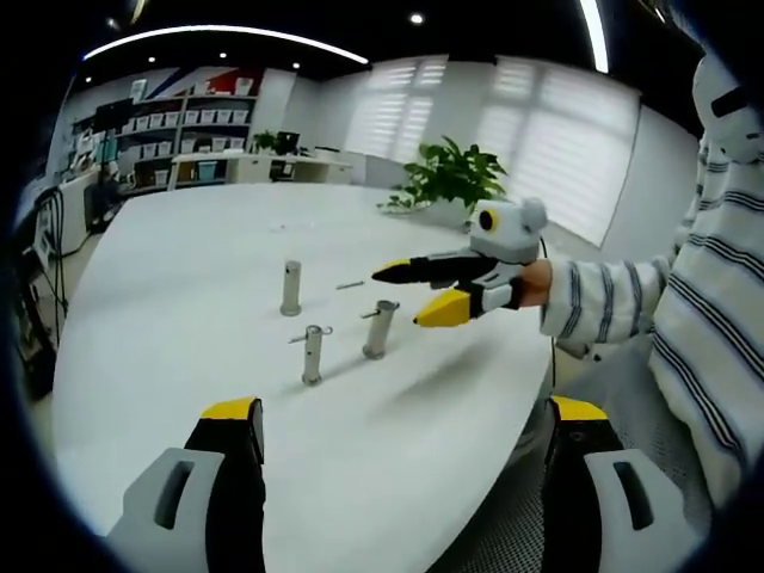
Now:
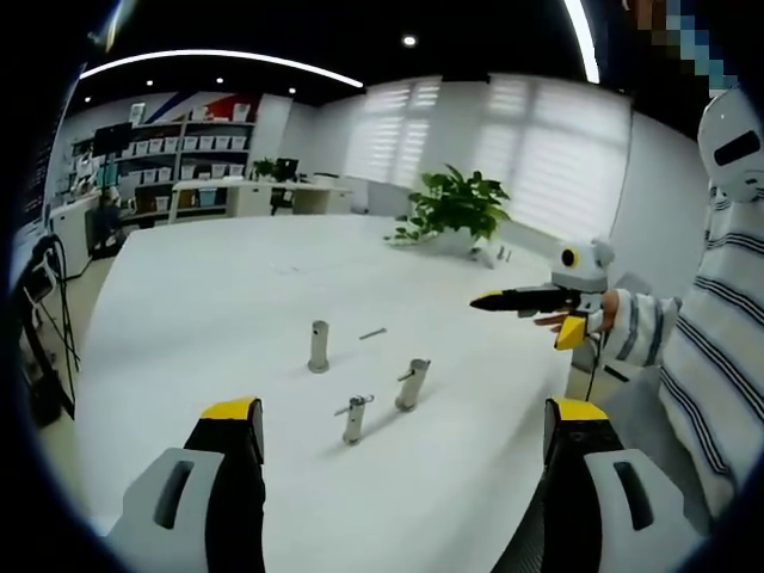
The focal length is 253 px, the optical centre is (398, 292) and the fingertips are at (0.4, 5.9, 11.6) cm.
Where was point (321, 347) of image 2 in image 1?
[293, 287]
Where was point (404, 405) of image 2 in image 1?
[371, 352]
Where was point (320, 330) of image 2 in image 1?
[292, 268]
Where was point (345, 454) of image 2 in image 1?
[303, 394]
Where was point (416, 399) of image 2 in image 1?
[383, 346]
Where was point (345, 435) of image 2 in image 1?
[304, 375]
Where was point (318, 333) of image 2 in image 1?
[290, 272]
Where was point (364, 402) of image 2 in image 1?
[321, 333]
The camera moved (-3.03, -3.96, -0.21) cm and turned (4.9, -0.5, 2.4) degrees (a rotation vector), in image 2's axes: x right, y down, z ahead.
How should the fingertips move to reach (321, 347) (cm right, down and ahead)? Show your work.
Match in image 1: (293, 287)
Lens distortion: too large to triangulate
Estimated depth ≈ 27.8 cm
Right of the camera ≈ -8.9 cm
Down from the camera ≈ 6.3 cm
Offset = (right, down, depth) − fingertips = (-8.9, 6.3, 27.8) − (0.4, 5.9, 11.6) = (-9.3, 0.4, 16.2) cm
Would closing now pinch that exact spot? no
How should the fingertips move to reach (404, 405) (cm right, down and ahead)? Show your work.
Match in image 1: (371, 352)
Lens distortion: too large to triangulate
Estimated depth ≈ 26.4 cm
Right of the camera ≈ 0.6 cm
Down from the camera ≈ 12.7 cm
Offset = (right, down, depth) − fingertips = (0.6, 12.7, 26.4) − (0.4, 5.9, 11.6) = (0.2, 6.8, 14.8) cm
Would closing now pinch that exact spot? no
